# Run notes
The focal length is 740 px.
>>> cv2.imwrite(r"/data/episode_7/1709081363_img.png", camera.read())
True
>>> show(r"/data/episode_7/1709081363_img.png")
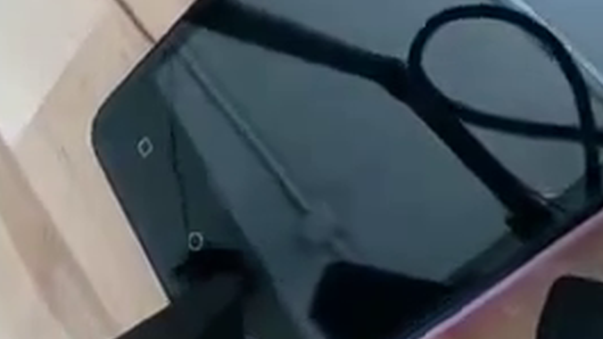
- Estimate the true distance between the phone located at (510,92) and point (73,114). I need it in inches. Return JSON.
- {"answer_in": 4}
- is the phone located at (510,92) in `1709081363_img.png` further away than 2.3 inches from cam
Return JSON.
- {"answer": true}
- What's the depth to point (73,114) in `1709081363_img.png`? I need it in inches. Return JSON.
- {"answer_in": 7}
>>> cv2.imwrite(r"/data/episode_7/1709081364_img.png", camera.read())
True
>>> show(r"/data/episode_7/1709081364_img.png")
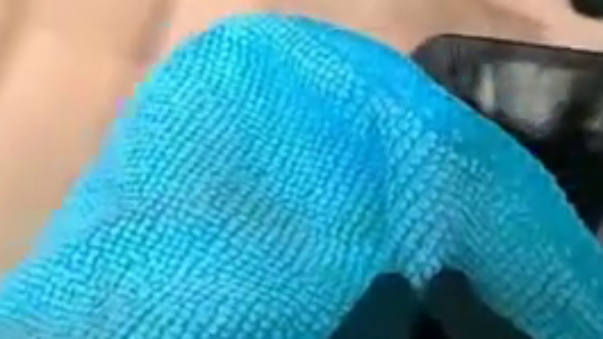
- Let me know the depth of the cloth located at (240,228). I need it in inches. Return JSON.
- {"answer_in": 4}
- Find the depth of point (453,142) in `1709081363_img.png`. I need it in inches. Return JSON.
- {"answer_in": 4}
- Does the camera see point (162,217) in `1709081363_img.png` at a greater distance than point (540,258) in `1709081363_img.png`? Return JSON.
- {"answer": true}
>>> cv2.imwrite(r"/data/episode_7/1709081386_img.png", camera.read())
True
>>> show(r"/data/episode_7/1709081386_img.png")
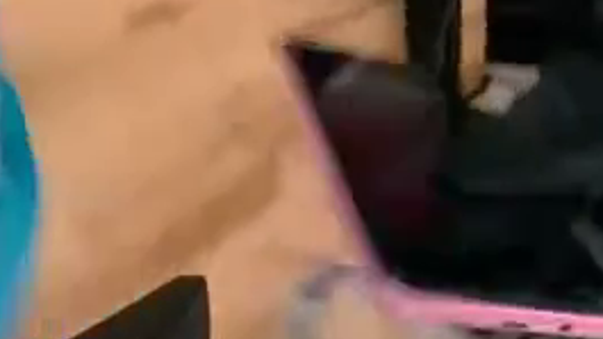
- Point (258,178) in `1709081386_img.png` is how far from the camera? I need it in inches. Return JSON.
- {"answer_in": 18}
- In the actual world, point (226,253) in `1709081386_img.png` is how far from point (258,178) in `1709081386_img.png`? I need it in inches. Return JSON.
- {"answer_in": 2}
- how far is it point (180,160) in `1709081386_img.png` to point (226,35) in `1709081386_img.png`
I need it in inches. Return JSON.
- {"answer_in": 3}
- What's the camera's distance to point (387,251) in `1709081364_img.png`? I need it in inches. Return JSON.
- {"answer_in": 4}
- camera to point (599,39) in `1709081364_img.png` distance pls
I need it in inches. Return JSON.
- {"answer_in": 15}
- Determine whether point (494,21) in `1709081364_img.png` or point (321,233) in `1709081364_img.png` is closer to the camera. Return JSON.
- {"answer": "point (321,233) in `1709081364_img.png`"}
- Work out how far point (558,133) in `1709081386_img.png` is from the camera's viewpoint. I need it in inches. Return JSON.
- {"answer_in": 9}
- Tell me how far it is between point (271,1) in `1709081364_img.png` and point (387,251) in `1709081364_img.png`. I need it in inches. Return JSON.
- {"answer_in": 9}
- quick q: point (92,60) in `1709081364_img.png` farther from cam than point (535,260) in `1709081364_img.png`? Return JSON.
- {"answer": true}
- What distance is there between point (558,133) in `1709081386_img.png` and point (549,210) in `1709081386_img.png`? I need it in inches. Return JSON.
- {"answer_in": 1}
